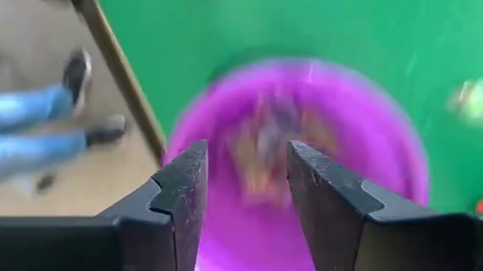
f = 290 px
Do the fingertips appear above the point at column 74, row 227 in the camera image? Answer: yes
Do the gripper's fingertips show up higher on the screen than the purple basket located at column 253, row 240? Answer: yes
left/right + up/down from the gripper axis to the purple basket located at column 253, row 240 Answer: 1.2 cm right / 13.1 cm down
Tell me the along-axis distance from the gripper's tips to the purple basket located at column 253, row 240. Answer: approx. 9.0 cm
